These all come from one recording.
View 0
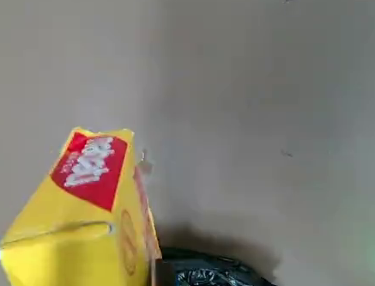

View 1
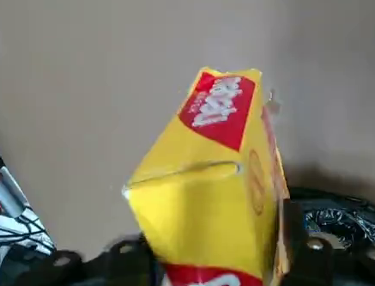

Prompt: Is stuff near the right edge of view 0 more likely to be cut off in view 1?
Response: yes

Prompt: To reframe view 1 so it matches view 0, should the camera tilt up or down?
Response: up

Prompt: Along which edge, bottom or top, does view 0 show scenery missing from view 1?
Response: top

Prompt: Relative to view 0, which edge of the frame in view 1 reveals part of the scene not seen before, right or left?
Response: left

